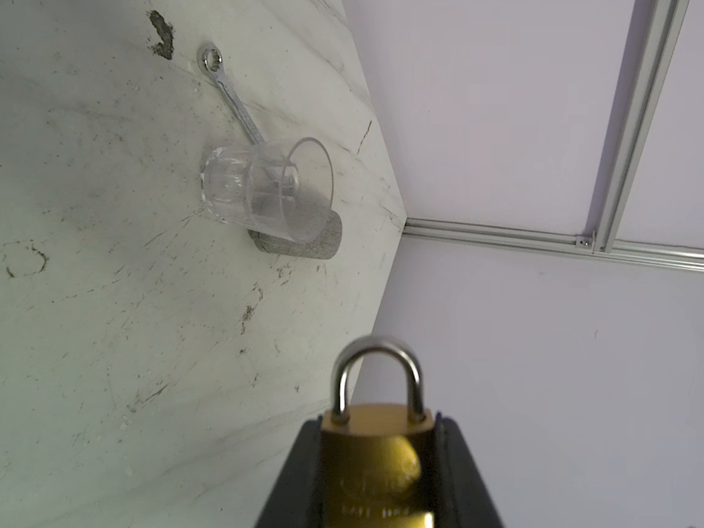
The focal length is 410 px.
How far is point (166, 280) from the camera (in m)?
0.332
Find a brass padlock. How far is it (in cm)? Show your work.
Pixel: (377, 437)
Edges: (321, 439), (432, 439)
Apparent size = 432 − 321 = 111 px
True size ≈ 2.2 cm
Distance from the camera = focal length × true size / apparent size = 410 × 2.2 / 111 = 8.1 cm
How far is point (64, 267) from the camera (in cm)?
26.0
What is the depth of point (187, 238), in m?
0.346
